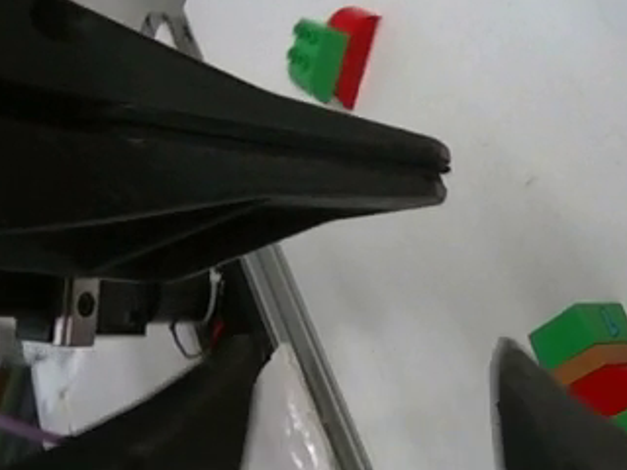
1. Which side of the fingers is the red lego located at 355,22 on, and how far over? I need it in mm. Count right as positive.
-29
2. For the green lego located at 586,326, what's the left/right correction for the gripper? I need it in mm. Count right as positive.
81
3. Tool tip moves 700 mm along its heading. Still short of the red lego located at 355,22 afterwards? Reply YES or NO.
NO.
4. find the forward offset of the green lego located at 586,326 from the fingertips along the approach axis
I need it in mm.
105
